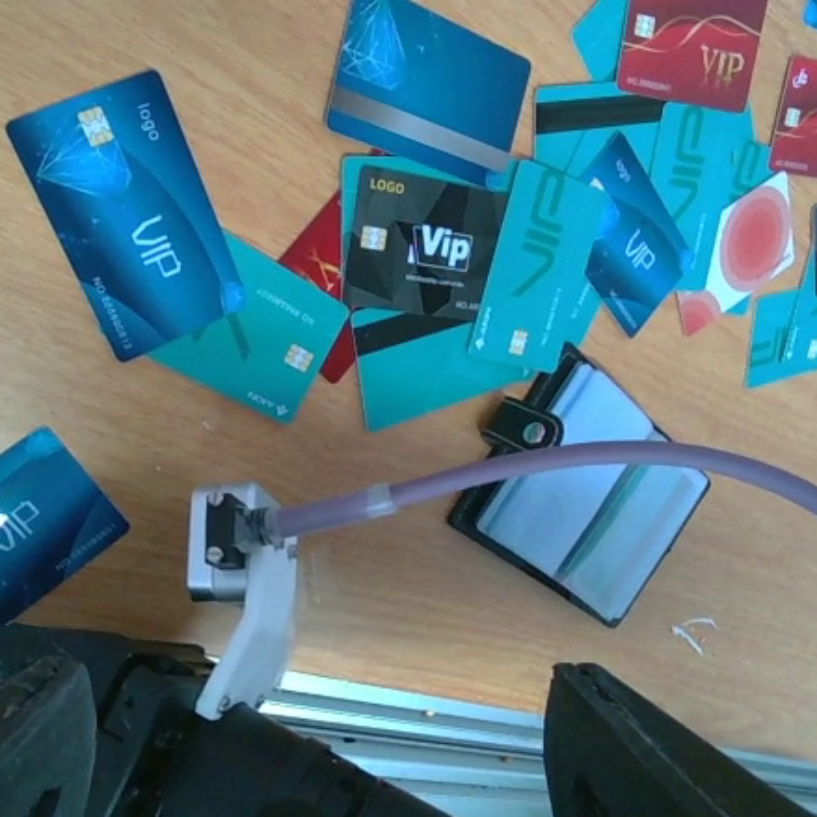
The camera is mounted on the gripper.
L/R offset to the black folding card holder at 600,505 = right 14.4 cm
